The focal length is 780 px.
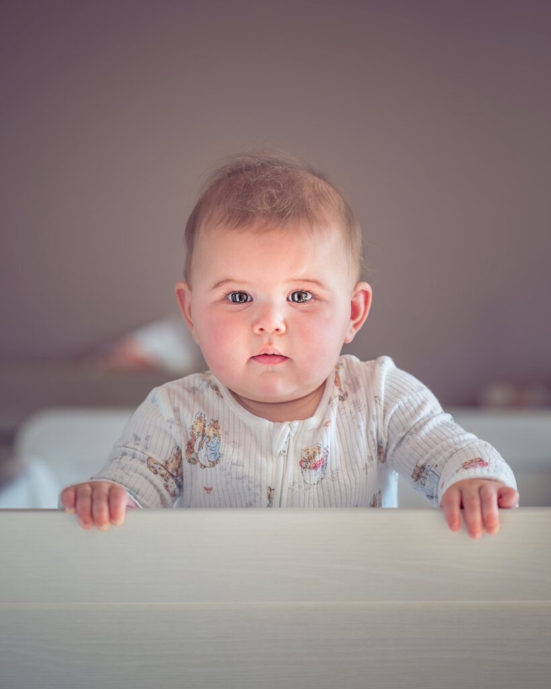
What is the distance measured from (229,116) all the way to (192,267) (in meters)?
2.32

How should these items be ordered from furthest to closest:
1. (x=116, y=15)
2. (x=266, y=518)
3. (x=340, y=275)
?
1. (x=116, y=15)
2. (x=340, y=275)
3. (x=266, y=518)

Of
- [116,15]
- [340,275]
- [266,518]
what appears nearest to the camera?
[266,518]

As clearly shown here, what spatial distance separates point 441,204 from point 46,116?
5.17ft

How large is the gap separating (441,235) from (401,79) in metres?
0.62

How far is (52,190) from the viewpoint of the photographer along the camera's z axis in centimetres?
307

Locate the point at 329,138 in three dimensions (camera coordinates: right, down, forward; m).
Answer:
(0.21, -0.80, 3.02)

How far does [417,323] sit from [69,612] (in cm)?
261

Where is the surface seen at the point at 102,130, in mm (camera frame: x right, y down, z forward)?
(-674, -836, 3043)

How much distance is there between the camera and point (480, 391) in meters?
3.10

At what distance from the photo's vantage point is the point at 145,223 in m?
3.06

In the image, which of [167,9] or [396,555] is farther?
[167,9]

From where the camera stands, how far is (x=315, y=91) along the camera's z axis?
118 inches

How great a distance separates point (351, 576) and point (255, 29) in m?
2.79

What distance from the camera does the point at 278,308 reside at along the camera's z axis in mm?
751

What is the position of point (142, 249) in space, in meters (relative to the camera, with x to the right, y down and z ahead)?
(-0.52, -0.37, 3.07)

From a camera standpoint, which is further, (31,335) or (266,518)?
(31,335)

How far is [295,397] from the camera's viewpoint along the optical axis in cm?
85

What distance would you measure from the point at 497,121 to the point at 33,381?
1.95m

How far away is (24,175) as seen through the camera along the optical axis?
10.0ft

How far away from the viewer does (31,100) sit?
3035 mm

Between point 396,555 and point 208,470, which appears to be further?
point 208,470

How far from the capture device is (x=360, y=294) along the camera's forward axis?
87cm
